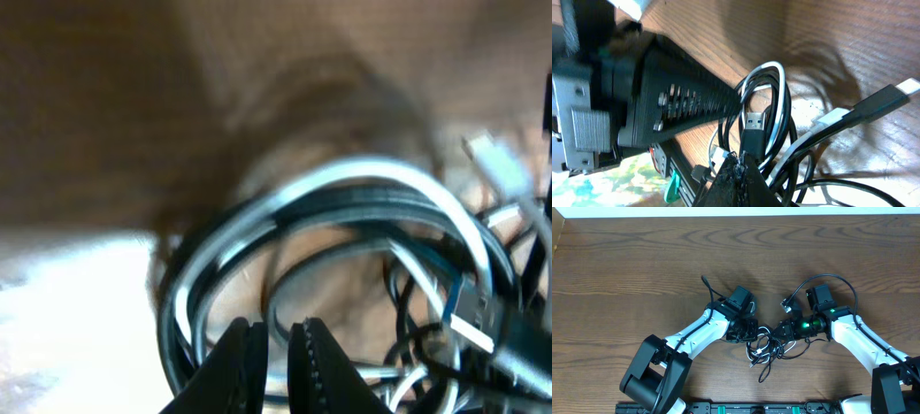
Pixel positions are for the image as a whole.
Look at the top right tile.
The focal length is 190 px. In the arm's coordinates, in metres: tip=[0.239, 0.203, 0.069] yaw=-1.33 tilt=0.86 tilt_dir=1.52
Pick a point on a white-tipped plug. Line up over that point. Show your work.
White-tipped plug: pixel (908, 87)
Spot straight below the gripper: (758, 159)
Gap right in the picture ≈ 0.051 m
Gap up in the picture ≈ 0.042 m
Picture right, in the arm's axes = (cos(yaw), sin(yaw)) = (cos(-1.33), sin(-1.33)) = (0.238, -0.971)
Picture up, in the arm's axes = (-sin(yaw), cos(yaw)) = (0.971, 0.238)
Move = gap right * picture right + gap up * picture up = 0.051 * (0.238, -0.971) + 0.042 * (0.971, 0.238) = (0.053, -0.040) m
Goal = tip + move = (0.239, 0.203) + (0.053, -0.040) = (0.292, 0.163) m
Length of the move = sqrt(0.053^2 + (-0.040)^2) = 0.066 m
Lined up before moving (within 0.02 m)? 0.066 >= 0.02, so no
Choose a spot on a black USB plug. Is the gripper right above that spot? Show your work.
Black USB plug: pixel (753, 124)
Spot straight below the gripper: (758, 159)
Gap right in the picture ≈ -0.011 m
Gap up in the picture ≈ 0.016 m
Picture right, in the arm's axes = (cos(yaw), sin(yaw)) = (cos(-1.33), sin(-1.33)) = (0.238, -0.971)
Picture up, in the arm's axes = (-sin(yaw), cos(yaw)) = (0.971, 0.238)
Move = gap right * picture right + gap up * picture up = -0.011 * (0.238, -0.971) + 0.016 * (0.971, 0.238) = (0.013, 0.014) m
Goal = tip + move = (0.239, 0.203) + (0.013, 0.014) = (0.252, 0.217) m
Length of the move = sqrt(0.013^2 + 0.014^2) = 0.019 m
Lined up (within 0.02 m)? 0.019 < 0.02, so yes
